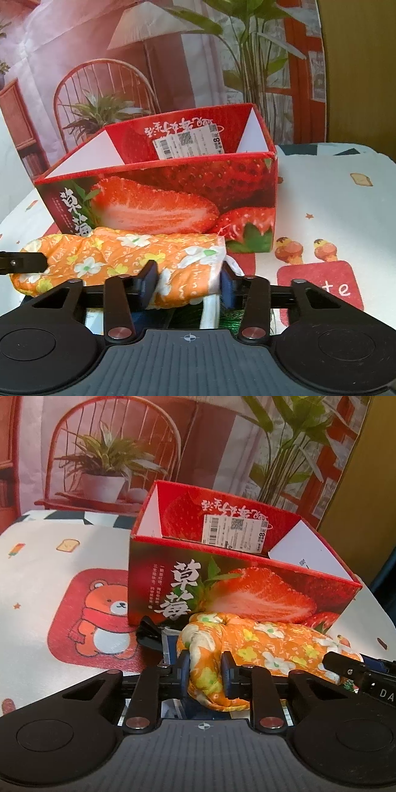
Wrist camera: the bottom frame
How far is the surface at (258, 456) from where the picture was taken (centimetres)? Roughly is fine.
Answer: Around 56cm.
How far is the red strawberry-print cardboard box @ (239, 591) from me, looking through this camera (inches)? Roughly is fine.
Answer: Looks like 10in.
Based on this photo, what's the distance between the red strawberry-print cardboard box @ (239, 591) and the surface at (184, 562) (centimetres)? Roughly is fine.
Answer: ~7cm
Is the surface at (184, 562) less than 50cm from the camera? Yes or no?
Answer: yes
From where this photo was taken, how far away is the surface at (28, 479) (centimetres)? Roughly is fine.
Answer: Roughly 52cm.
